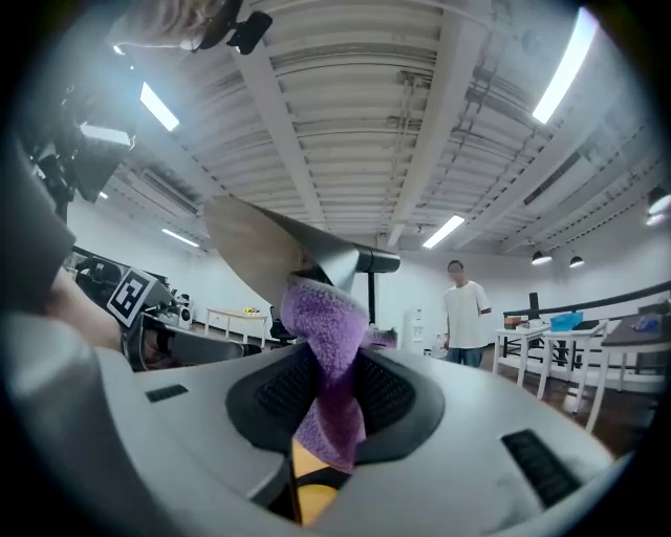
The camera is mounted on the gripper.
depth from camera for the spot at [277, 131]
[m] 1.296
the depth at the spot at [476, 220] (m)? 2.629
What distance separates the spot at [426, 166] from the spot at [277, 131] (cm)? 166.9
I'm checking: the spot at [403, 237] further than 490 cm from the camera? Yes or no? No
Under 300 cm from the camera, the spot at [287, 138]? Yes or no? Yes
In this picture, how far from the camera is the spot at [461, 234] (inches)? 126.0
